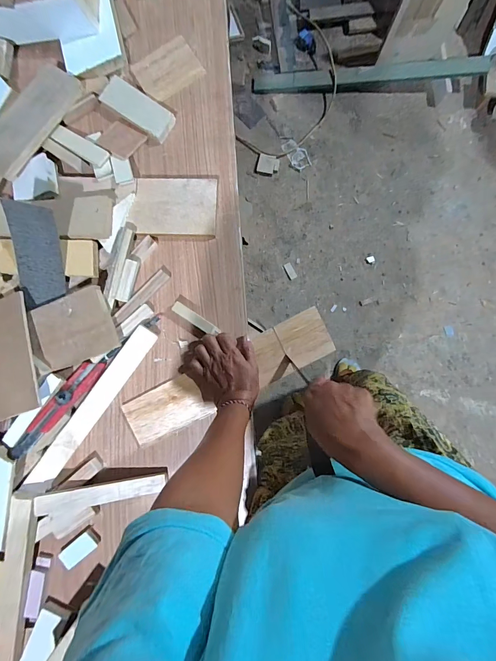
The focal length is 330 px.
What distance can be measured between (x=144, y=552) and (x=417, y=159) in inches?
59.54

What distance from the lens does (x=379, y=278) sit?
125.8cm

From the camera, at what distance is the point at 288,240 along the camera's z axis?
1.260m

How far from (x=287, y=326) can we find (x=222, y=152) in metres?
0.295

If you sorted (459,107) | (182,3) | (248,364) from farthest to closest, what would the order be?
(459,107) > (182,3) > (248,364)

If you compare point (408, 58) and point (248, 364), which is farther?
point (408, 58)

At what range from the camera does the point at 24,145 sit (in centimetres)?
48.6

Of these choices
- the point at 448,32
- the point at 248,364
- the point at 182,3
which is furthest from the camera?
the point at 448,32

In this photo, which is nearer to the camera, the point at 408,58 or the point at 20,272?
the point at 20,272

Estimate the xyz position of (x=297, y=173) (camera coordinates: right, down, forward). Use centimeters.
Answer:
(19.4, -61.6, 128.0)

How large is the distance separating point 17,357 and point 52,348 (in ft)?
0.145

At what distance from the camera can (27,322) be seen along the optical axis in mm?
480

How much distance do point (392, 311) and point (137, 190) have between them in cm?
104.0

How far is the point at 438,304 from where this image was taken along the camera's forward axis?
48.59 inches

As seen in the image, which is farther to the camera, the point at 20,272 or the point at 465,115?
the point at 465,115

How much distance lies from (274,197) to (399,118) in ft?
1.883

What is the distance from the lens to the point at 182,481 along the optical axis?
0.287m

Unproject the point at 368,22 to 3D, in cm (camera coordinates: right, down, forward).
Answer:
(46.3, -118.4, 125.5)

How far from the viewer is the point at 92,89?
1.699 feet

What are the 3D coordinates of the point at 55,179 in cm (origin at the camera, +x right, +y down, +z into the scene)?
(-29.6, -23.2, 50.3)

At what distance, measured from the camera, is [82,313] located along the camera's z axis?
1.572 feet

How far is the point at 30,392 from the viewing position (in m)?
0.462

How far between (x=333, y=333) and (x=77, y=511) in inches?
39.54
